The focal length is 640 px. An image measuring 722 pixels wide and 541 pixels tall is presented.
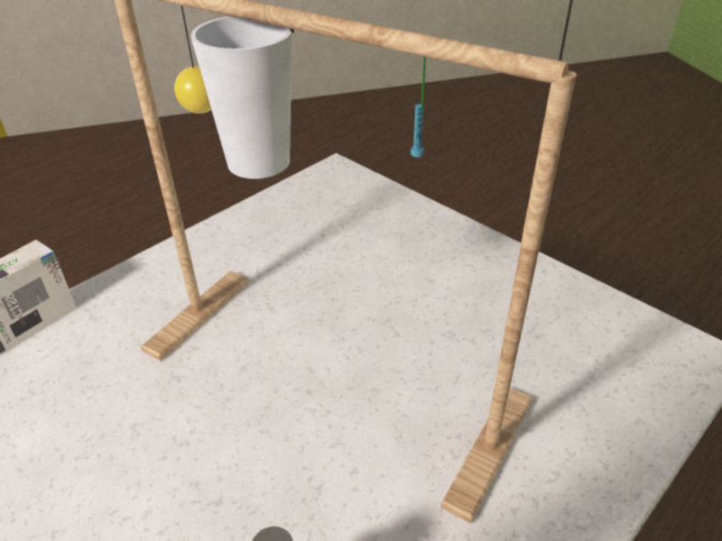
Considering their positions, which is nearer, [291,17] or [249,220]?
[291,17]

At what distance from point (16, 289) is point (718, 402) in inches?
30.81

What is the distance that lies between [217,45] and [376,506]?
1.397ft

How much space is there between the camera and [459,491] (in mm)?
589

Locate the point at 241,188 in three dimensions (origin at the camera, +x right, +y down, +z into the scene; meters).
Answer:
(-0.481, -0.328, 2.568)

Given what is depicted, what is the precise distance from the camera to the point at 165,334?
2.459 ft

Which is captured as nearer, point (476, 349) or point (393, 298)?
point (476, 349)

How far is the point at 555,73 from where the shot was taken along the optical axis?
382mm

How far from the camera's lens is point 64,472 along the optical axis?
62.4 centimetres

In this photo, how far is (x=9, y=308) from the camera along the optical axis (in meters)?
0.728

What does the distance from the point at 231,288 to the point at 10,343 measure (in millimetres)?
261

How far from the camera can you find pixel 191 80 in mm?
543

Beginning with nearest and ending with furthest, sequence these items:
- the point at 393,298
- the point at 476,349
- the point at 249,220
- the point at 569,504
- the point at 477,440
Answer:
1. the point at 569,504
2. the point at 477,440
3. the point at 476,349
4. the point at 393,298
5. the point at 249,220

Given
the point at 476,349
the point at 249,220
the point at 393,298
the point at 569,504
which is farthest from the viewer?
the point at 249,220

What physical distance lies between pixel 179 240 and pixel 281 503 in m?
0.303

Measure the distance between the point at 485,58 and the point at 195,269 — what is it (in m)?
0.567

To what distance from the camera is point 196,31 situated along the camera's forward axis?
47.7 cm

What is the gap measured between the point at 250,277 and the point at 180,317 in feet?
0.377

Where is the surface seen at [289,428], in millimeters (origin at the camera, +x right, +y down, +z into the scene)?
(-74, 164, 660)

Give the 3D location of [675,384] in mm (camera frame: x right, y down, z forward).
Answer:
(344, 125, 699)

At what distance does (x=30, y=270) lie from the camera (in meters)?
0.730

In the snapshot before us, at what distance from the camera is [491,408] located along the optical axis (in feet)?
1.931
